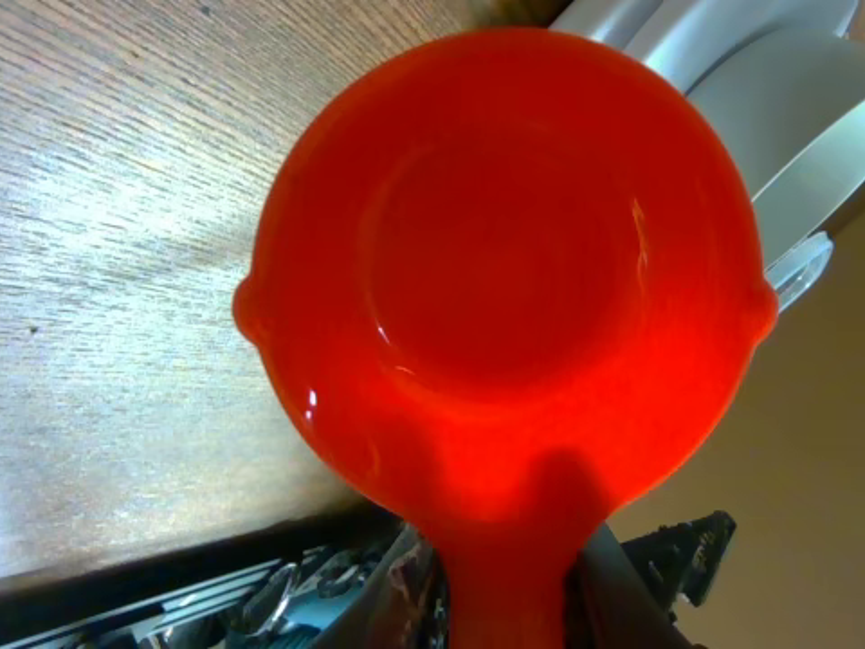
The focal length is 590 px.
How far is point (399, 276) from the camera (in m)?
0.09
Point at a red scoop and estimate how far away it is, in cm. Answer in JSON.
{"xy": [505, 300], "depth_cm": 9.7}
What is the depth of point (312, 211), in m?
0.08
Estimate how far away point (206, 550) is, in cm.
35.9
